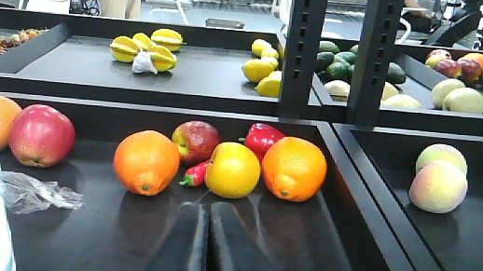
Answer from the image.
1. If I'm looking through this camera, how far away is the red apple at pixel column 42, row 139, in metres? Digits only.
0.695
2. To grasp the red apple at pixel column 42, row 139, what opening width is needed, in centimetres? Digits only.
9.2
